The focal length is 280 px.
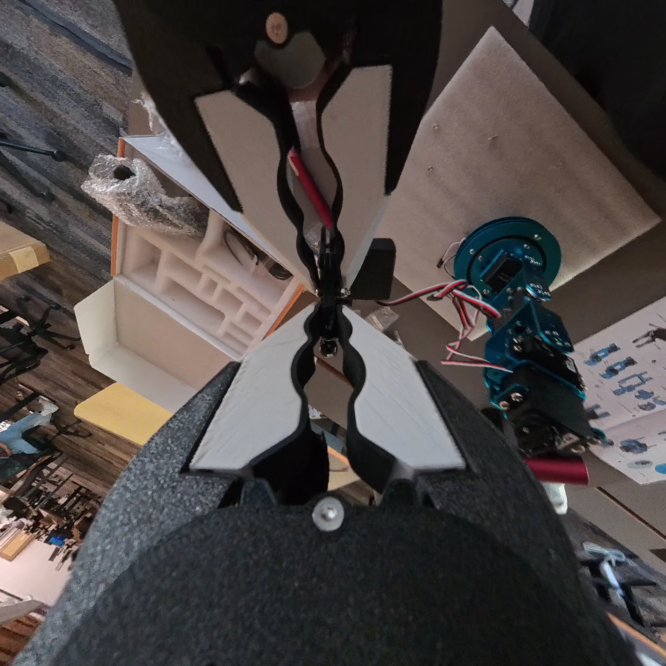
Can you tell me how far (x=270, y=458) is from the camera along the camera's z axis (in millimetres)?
65

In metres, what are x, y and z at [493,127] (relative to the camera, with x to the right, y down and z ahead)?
(0.197, -0.253, 0.343)

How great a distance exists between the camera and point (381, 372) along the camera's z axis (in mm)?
90

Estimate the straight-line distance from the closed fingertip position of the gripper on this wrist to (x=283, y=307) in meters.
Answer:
0.39

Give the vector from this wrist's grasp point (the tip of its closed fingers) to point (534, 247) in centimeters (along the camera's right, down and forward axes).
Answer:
(24.8, -9.0, 19.1)

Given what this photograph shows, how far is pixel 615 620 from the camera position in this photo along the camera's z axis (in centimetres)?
189.4

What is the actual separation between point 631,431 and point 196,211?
34.91 inches

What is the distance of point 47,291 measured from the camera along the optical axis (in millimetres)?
2679

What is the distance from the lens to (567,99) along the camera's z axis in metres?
0.31

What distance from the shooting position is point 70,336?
2.93 metres

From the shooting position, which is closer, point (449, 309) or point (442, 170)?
point (442, 170)

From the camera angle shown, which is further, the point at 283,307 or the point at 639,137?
the point at 283,307

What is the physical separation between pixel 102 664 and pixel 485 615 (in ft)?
0.17

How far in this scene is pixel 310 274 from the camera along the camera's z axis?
5.81 inches

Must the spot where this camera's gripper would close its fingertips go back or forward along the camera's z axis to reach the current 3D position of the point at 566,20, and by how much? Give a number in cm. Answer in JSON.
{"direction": "forward", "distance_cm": 15.2}

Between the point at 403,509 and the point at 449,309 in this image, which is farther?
the point at 449,309

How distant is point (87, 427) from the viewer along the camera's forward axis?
15.203 feet

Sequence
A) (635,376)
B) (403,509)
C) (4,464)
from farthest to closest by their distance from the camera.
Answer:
(4,464)
(635,376)
(403,509)

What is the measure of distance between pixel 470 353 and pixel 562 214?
0.27 metres

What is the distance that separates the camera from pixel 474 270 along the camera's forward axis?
38.0cm

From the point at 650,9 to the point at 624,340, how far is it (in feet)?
1.34

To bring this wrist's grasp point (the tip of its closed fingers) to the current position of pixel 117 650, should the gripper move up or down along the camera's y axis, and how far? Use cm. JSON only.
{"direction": "down", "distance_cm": 5.7}

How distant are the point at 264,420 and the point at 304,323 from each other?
5.0cm

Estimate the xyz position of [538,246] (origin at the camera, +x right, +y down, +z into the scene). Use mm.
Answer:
(252, -106, 342)

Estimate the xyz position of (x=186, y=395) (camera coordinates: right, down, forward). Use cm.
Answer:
(-42.2, 18.0, 80.3)

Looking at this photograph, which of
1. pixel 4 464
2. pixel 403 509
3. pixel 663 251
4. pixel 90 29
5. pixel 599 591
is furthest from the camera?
pixel 4 464
